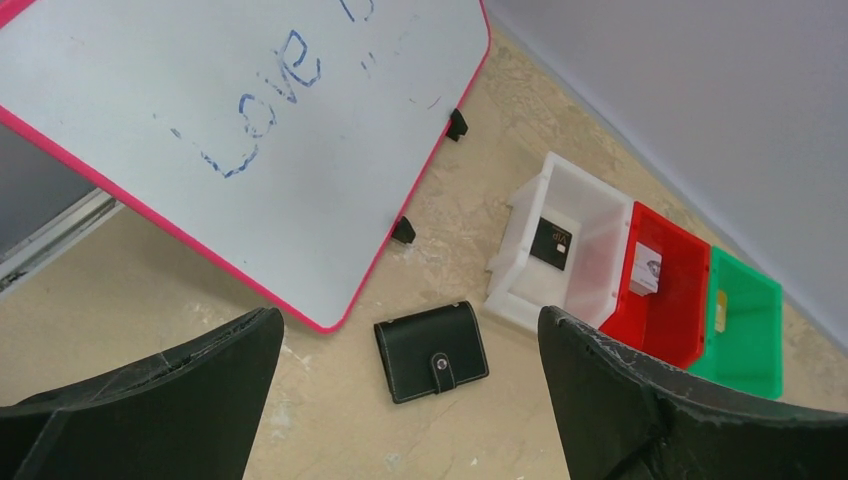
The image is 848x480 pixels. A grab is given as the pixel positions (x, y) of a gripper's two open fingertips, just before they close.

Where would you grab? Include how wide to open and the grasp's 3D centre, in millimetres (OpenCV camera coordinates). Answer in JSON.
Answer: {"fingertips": [[419, 308], [442, 396]], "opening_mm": 90, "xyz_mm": [0, 108, 436]}

